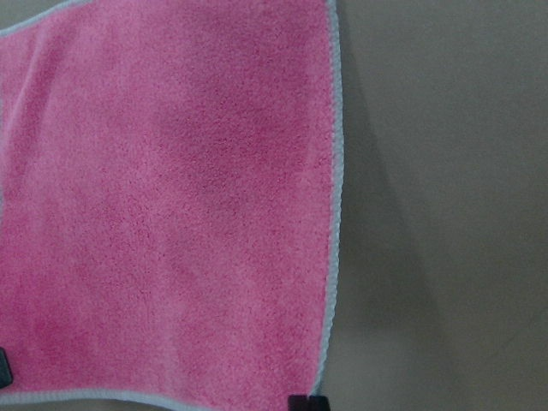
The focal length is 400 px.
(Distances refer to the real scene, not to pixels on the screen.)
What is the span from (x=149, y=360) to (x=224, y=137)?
0.460 ft

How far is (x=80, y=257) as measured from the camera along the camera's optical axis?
254 millimetres

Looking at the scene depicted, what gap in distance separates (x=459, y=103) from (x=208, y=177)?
13.1 cm

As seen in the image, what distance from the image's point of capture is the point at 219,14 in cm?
22.0

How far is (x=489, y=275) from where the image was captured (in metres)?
0.181

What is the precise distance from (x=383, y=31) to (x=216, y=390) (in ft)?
0.676

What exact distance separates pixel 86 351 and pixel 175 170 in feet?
0.448

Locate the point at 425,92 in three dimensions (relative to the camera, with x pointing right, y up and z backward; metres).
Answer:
(0.072, 0.053, -0.188)

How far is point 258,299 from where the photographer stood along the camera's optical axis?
0.205 meters

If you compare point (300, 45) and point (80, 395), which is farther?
point (80, 395)

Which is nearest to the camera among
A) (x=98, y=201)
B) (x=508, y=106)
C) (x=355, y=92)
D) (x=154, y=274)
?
(x=508, y=106)

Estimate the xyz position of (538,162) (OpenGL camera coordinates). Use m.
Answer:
(0.116, 0.018, -0.173)

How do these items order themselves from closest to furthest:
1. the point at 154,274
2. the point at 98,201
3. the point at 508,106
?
the point at 508,106, the point at 154,274, the point at 98,201

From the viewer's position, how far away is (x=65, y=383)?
26.4 cm

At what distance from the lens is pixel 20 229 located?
27.9cm

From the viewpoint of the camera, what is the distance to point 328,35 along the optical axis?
20.0cm

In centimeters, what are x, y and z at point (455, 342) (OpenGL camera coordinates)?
(8.6, -6.6, -18.6)

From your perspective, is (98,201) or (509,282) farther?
(98,201)

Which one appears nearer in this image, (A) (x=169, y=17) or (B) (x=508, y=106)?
(B) (x=508, y=106)

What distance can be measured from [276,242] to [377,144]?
7.1 cm

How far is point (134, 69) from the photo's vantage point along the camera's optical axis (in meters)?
0.241

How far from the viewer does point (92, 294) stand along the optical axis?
24.9 cm

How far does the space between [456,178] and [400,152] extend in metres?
0.028
